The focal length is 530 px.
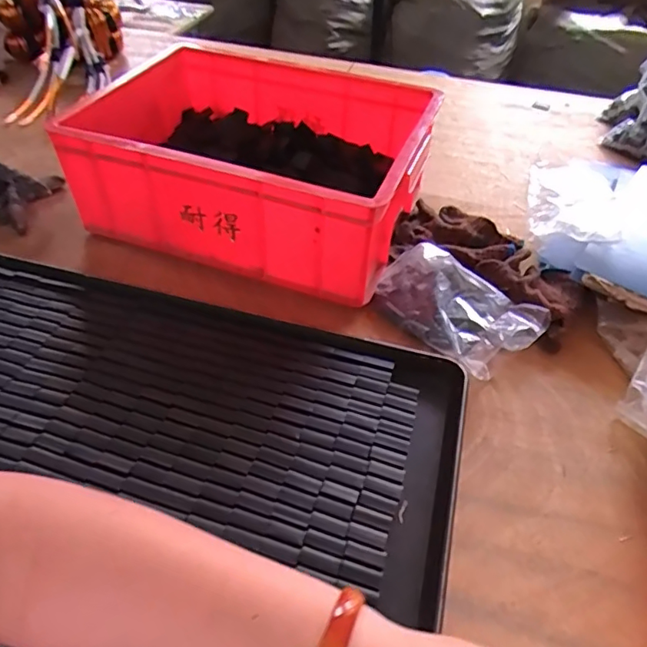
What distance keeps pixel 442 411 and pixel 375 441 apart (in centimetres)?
7.9

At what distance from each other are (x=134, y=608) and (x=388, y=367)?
0.340 meters

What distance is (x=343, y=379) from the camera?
1.761 ft

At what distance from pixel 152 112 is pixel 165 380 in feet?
1.515

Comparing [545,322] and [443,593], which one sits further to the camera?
[545,322]

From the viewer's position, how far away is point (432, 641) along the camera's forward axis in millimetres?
283

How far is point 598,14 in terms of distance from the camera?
209.8 cm

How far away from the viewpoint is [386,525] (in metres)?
0.437

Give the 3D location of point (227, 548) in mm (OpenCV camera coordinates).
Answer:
(-53, 126, 299)

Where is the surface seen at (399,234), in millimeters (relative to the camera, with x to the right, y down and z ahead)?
(101, -117, 705)

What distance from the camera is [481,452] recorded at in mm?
504

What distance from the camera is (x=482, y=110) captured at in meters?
1.048

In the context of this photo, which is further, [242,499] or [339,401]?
[339,401]

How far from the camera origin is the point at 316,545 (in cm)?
42.1

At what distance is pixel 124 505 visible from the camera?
0.999 feet

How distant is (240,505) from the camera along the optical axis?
0.441 metres

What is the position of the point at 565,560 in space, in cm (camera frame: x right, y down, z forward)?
(19.7, 19.2, 43.4)

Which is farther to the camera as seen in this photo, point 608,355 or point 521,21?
point 521,21

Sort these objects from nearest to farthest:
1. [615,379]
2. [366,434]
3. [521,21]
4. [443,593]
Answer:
[443,593] < [366,434] < [615,379] < [521,21]

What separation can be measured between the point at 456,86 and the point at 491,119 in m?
0.170

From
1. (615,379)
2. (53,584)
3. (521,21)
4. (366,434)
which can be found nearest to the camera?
(53,584)

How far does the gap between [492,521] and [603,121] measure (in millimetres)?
870

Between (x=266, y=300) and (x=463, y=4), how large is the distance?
218.7cm
